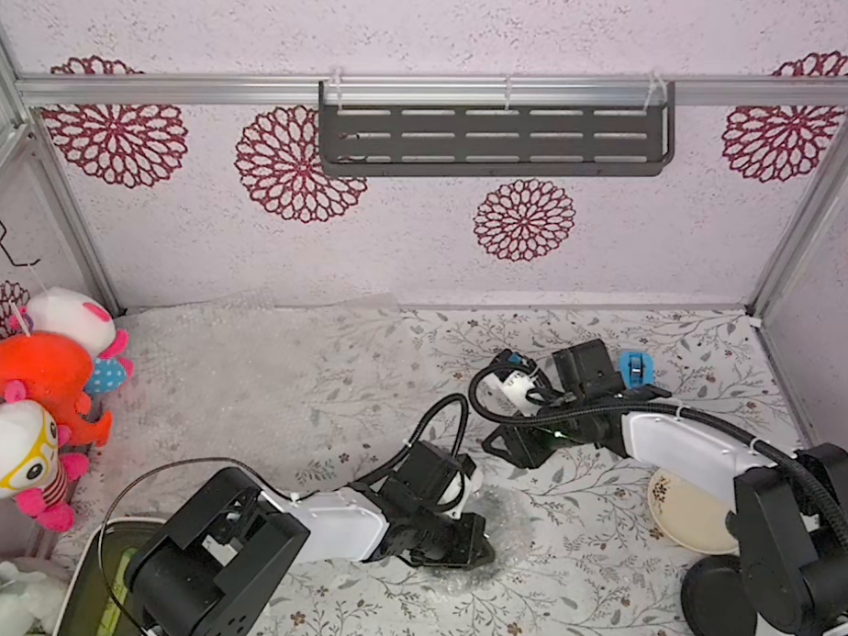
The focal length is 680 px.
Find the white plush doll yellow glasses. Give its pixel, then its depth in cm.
(12, 450), 81.4 cm
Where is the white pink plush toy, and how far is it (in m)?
(75, 315), 0.961 m
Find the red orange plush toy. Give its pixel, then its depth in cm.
(46, 369), 89.8 cm
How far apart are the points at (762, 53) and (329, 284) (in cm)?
75.3
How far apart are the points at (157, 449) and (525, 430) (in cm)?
56.8
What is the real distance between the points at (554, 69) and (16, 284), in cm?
82.4
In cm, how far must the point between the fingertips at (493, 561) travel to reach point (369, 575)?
16.9
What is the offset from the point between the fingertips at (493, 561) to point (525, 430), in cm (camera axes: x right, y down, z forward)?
3.3, -18.1, -6.1
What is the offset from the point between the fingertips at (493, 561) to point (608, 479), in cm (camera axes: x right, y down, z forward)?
18.5, -9.6, 9.7
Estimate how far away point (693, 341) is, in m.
1.20
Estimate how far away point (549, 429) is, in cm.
84.8
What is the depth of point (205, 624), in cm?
49.1
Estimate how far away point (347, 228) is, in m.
1.16
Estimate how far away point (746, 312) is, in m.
1.26
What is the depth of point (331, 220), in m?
1.14
